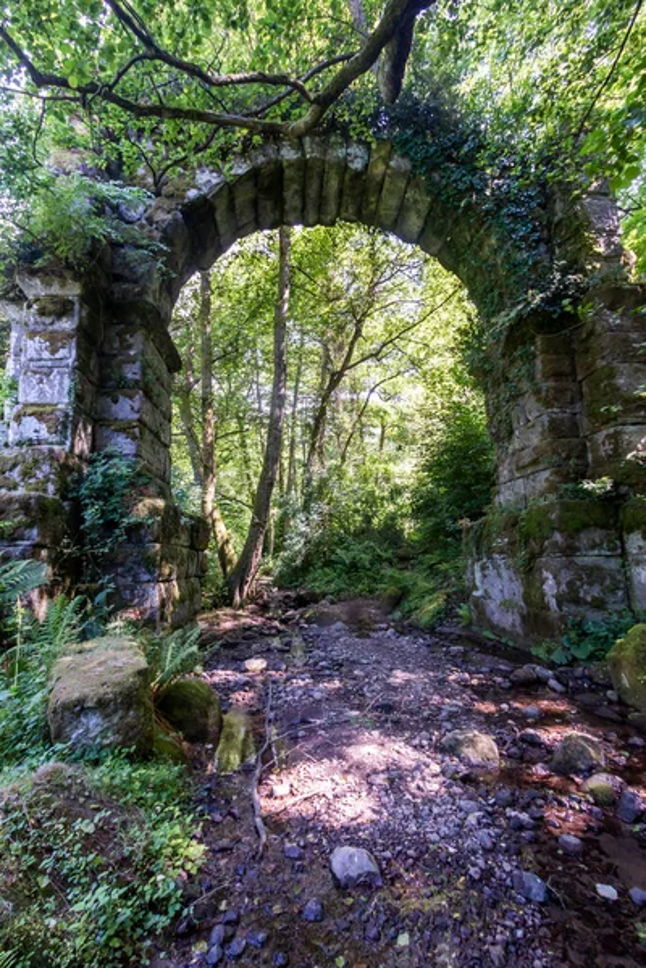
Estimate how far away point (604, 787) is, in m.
1.908
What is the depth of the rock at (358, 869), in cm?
149.1
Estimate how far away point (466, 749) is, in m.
2.260
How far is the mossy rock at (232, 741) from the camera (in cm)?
245.7
